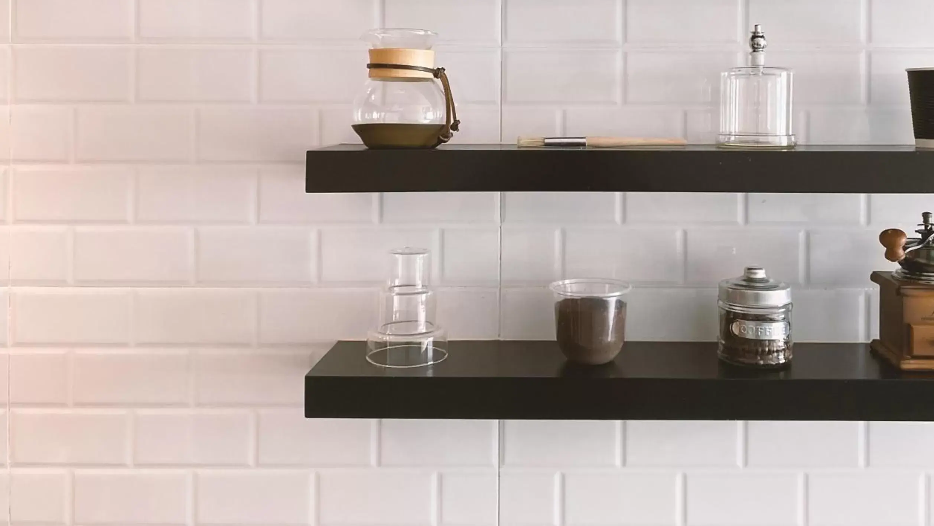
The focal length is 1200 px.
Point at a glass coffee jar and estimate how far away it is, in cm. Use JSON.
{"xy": [755, 321], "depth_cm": 141.6}
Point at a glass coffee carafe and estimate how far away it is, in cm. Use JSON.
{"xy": [403, 92], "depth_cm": 141.7}
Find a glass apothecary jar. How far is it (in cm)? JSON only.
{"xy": [757, 102], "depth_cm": 147.5}
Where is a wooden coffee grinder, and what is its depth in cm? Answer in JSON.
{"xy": [926, 304], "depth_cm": 140.6}
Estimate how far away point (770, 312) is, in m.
1.412
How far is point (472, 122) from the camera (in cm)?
153.6
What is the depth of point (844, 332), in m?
1.532
